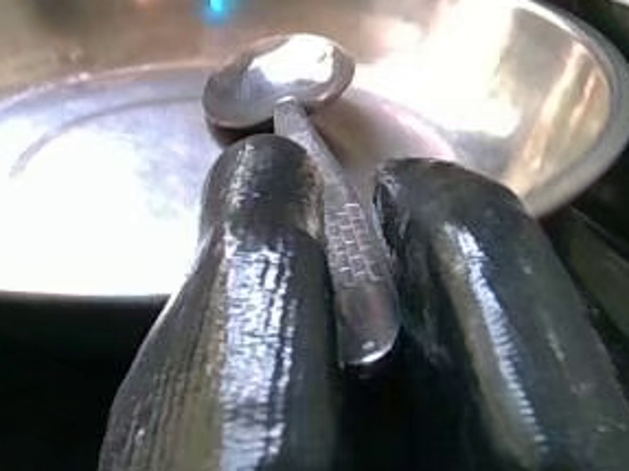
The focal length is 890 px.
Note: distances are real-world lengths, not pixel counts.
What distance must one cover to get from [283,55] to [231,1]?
0.04m

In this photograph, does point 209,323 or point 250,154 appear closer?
point 209,323

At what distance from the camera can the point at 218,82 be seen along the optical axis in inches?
9.04

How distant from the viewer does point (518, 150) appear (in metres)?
0.20

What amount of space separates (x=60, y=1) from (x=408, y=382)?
0.691 feet

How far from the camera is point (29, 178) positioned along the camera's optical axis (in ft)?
0.67

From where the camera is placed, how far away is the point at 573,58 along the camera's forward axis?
8.05 inches

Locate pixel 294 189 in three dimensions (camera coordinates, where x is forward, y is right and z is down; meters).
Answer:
(0.081, -0.002, -0.004)

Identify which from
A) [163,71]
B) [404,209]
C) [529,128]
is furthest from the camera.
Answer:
[163,71]

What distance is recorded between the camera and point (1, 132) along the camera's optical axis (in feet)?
0.72

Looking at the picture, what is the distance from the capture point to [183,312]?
6.7 cm

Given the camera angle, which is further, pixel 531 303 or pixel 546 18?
pixel 546 18

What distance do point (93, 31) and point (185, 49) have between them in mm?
28

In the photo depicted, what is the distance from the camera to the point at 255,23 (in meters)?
0.26

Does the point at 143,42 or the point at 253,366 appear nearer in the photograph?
the point at 253,366

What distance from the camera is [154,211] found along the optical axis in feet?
0.64

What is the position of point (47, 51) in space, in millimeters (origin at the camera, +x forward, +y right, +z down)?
(244, -78, -54)

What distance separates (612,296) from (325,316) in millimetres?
129

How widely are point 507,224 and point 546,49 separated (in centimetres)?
15.1

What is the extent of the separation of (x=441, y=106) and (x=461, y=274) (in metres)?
0.17

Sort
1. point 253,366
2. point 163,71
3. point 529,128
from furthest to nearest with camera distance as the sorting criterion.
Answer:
point 163,71 → point 529,128 → point 253,366

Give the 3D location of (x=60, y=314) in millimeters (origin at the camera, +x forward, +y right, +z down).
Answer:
(127, -38, 12)

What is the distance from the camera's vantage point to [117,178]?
20.5 centimetres
